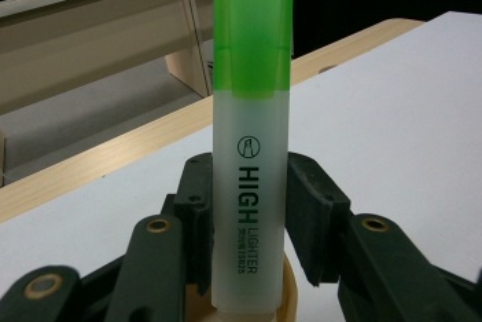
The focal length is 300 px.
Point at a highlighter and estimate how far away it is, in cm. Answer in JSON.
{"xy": [253, 14], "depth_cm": 7.7}
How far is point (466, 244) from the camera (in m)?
0.197
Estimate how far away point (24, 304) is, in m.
0.051
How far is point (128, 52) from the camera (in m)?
1.486
